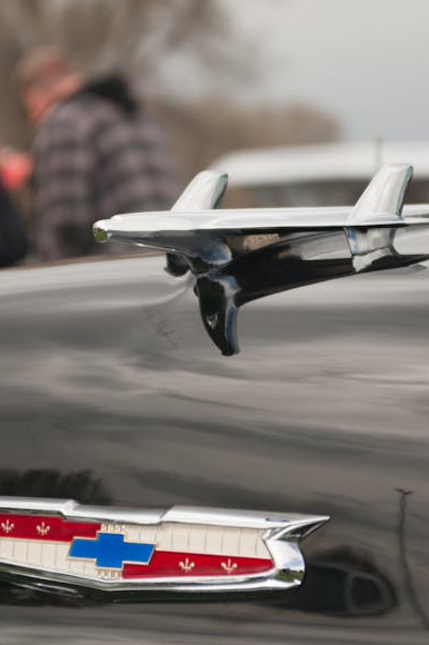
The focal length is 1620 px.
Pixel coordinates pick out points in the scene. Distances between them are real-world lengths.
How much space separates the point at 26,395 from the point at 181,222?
238 millimetres

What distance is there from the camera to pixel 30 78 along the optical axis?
6665mm

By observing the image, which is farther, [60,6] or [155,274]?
[60,6]

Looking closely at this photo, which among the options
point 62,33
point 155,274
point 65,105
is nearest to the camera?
point 155,274

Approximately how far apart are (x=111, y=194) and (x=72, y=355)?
4418mm

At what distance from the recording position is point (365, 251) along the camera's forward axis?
63.4 inches

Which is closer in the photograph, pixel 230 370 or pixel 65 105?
pixel 230 370

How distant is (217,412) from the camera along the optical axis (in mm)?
1496

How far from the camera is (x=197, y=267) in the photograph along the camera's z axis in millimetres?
1593

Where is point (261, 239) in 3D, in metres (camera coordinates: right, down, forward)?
(0.05, -0.08, 1.60)

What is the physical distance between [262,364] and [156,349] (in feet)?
0.42

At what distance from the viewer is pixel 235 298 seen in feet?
5.21

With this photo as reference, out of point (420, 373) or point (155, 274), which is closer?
point (420, 373)

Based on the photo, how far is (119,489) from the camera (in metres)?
1.50

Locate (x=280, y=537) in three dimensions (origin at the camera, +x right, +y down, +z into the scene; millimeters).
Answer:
(57, 185, 1400)

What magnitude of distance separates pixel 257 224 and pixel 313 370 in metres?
0.15

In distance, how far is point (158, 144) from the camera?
20.2 ft

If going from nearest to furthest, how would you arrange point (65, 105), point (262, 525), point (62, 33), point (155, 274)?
point (262, 525), point (155, 274), point (65, 105), point (62, 33)

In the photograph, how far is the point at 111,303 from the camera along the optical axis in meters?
1.70

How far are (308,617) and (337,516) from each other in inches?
3.6

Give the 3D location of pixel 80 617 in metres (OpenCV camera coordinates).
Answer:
(-0.12, 0.27, 1.50)

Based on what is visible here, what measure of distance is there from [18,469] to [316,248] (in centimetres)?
37

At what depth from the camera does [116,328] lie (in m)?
1.64
